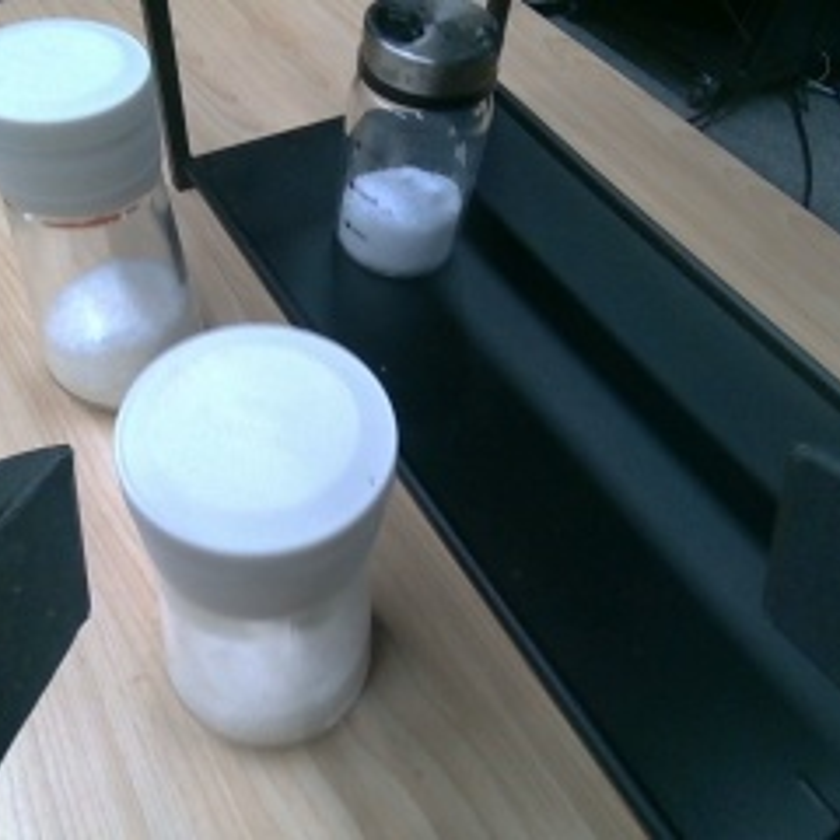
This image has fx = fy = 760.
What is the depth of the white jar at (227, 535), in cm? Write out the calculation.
Actual size ~ 4.7 cm
Edge pixels: (141, 535), (376, 535)
Apparent size = 376 - 141 = 235 px
Depth = focal length * actual size / apparent size = 760 * 4.7 / 235 = 15.2 cm
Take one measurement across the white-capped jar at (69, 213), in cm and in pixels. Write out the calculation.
Actual size ~ 5.3 cm
Edge pixels: (11, 233), (164, 182)
Apparent size = sqrt((164 - 11)**2 + (233 - 182)**2) = 161 px
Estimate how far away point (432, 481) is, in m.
0.297
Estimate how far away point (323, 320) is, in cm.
34.2
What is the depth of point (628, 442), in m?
0.316
